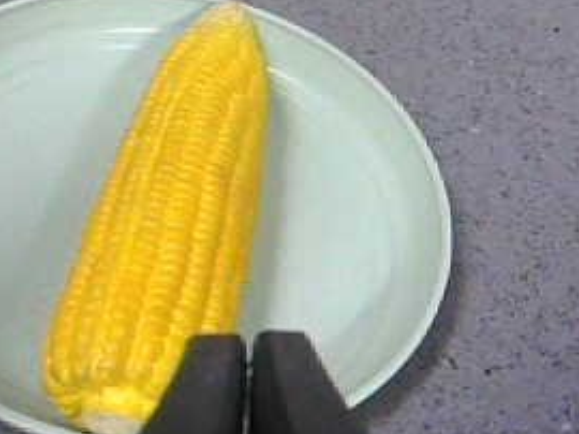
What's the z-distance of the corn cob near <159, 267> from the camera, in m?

0.30m

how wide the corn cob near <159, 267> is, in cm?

5cm

